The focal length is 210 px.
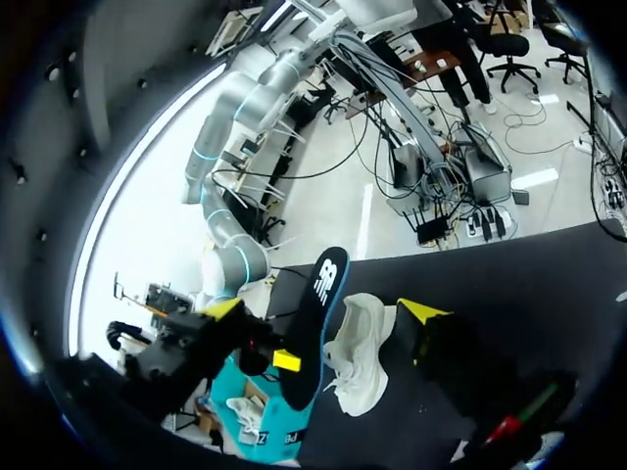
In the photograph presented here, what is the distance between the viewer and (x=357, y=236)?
1.750 metres

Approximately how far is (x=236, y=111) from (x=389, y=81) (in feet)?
2.021

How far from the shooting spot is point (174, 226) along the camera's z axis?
8.793 ft

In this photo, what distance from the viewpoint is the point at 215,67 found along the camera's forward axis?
2.987 meters

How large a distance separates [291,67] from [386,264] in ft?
2.288

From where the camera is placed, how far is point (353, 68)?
66.9cm

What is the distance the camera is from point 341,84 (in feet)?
13.461

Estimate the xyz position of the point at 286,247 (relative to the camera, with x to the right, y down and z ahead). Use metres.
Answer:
(-0.394, 0.207, 2.571)

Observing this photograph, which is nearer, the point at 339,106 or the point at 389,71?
the point at 389,71

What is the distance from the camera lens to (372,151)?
2.139 metres

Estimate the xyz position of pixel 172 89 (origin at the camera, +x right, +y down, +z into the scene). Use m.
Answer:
(-2.790, -2.718, 2.504)

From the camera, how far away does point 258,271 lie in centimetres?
49.0

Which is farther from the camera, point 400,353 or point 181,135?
point 181,135

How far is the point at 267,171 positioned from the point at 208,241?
183.6 centimetres

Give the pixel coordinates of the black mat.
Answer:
(509, 284)

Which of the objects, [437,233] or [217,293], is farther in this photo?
[437,233]

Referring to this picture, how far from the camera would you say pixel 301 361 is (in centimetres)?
24.7

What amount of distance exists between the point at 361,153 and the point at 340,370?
2346mm
